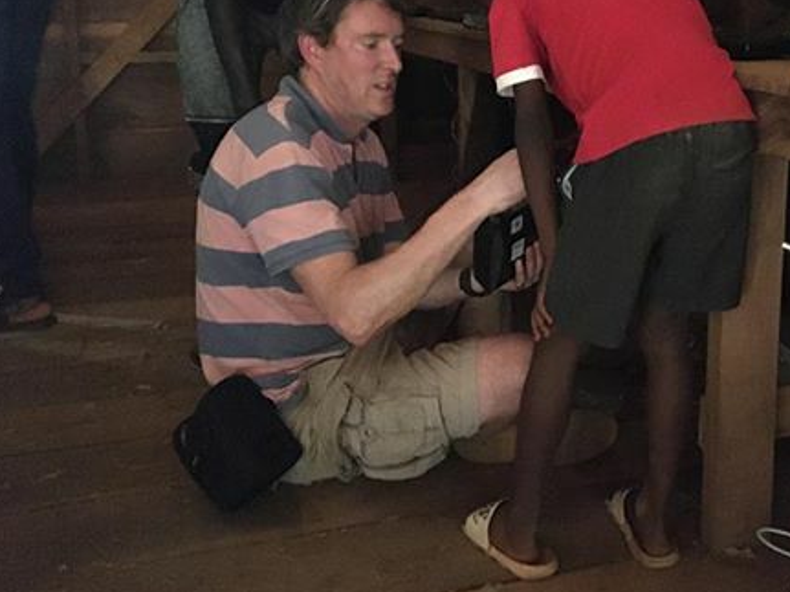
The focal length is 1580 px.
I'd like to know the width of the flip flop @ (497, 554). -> 0.3 ft
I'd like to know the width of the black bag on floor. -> 0.7 ft
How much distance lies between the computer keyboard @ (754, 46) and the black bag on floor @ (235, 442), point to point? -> 3.8 ft
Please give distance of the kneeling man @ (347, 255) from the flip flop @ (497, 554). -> 1.9 ft
